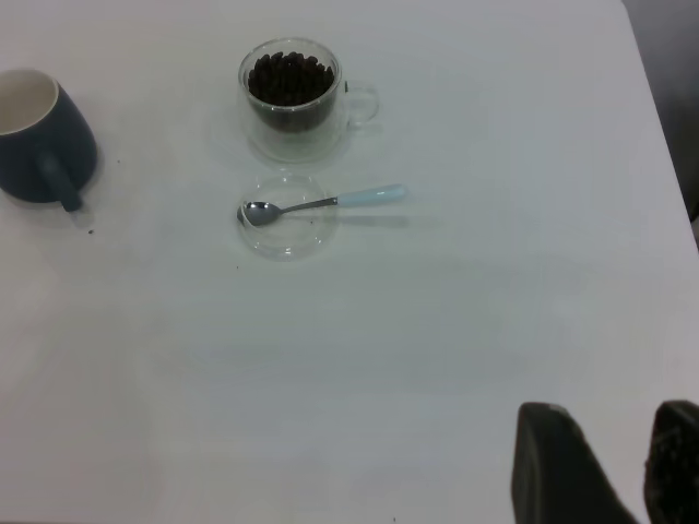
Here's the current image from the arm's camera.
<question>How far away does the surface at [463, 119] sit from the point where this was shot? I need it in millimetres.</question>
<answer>617 millimetres, roughly.</answer>
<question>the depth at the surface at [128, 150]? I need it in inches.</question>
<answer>24 inches or so.</answer>
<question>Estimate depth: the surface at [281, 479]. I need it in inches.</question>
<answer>18 inches or so.</answer>
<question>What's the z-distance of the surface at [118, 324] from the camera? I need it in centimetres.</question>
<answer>I'd estimate 52 centimetres.</answer>
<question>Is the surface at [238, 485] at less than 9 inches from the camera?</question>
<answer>No.</answer>
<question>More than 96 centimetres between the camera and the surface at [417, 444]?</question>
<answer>No.</answer>
